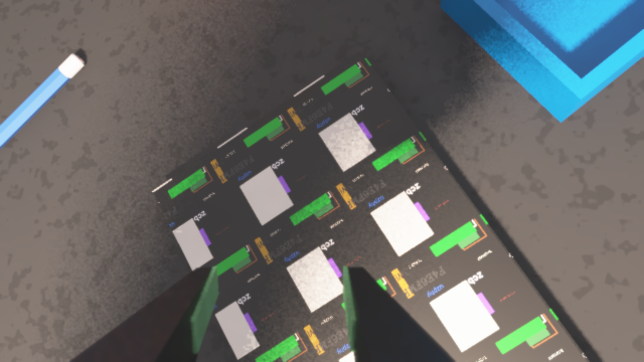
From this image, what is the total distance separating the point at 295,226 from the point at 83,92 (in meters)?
0.186

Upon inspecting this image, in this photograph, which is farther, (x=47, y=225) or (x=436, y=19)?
(x=47, y=225)

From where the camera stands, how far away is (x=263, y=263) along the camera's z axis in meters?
0.260

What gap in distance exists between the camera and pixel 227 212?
0.270 metres

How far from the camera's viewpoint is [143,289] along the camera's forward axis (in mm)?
288

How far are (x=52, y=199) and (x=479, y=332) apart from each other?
0.906ft

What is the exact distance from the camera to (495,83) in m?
0.269

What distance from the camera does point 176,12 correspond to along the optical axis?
1.065 ft

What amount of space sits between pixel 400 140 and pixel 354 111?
0.031m

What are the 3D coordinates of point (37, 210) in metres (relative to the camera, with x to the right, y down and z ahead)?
(-0.189, 0.020, 0.315)

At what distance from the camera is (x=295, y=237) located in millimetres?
259

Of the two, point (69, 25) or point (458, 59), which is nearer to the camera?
point (458, 59)

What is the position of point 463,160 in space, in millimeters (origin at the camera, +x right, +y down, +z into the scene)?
(79, -12, 264)

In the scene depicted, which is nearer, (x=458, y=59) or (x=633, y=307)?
(x=633, y=307)

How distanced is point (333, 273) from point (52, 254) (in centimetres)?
18.8

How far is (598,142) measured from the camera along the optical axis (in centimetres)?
25.2

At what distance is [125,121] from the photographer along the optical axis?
0.315m

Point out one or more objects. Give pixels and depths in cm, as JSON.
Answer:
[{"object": "pencil", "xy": [39, 98], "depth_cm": 32.3}, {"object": "book", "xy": [350, 209], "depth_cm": 25.6}]
